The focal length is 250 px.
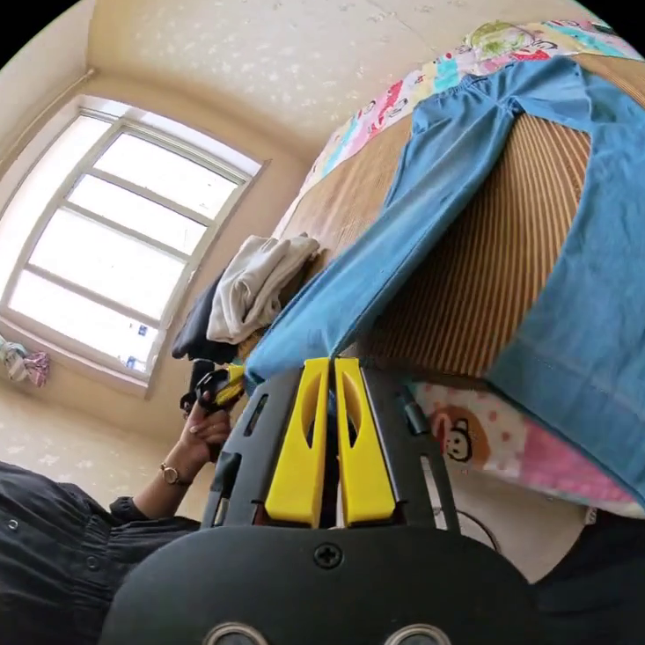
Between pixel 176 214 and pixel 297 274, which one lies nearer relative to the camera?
pixel 297 274

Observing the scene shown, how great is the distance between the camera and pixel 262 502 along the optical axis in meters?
0.054

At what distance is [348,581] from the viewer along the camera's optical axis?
1.22 inches

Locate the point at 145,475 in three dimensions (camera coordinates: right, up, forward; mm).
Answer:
(-863, -687, 848)

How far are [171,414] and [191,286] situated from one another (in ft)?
2.662

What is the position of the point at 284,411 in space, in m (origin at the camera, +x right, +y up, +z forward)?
(-0.014, -0.031, 0.084)

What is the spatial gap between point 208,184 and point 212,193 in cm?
9.0

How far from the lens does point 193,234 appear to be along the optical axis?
62.72 inches

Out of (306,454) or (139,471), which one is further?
(139,471)

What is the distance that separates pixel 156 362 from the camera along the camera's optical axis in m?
1.309

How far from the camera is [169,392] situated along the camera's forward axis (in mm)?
1322

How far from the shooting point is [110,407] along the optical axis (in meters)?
1.139

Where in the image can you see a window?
[107,243]

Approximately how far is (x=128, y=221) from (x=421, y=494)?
6.851 ft

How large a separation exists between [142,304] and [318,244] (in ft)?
4.749

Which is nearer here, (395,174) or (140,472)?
(395,174)

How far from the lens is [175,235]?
1.541 meters

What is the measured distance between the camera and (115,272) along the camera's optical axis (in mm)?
1343
